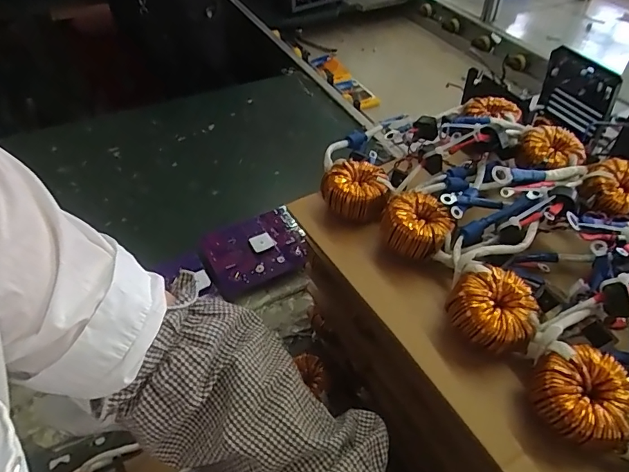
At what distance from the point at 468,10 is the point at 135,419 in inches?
64.00

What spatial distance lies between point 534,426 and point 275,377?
7.14 inches

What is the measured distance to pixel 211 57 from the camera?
1.199 m

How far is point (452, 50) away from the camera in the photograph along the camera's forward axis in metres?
1.443

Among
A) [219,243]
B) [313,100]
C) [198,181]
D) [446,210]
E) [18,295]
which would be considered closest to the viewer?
[18,295]

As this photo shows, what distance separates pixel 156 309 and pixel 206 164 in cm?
64.0

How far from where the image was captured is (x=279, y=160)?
87.5 cm

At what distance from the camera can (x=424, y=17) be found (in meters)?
1.507

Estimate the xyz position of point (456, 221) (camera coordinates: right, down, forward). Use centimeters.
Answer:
(12.2, -1.2, 37.1)

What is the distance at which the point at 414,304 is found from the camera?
35.2 centimetres

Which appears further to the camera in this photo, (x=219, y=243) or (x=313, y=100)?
(x=313, y=100)

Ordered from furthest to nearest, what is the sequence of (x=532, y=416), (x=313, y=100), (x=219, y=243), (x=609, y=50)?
(x=609, y=50) → (x=313, y=100) → (x=219, y=243) → (x=532, y=416)

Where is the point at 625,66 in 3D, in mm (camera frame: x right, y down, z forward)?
(978, -532, 1327)

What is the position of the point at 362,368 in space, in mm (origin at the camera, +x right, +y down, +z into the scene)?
(53, 146, 483)

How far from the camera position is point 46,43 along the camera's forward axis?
200.0cm

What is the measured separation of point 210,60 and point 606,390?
1187 mm

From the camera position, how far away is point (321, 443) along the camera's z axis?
29.9 cm

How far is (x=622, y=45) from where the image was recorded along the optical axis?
129.5cm

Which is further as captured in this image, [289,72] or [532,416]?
[289,72]

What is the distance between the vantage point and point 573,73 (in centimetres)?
80.4

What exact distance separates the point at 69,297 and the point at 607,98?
2.929 feet

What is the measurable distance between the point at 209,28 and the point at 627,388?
122.7 centimetres

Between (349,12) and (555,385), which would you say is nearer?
(555,385)
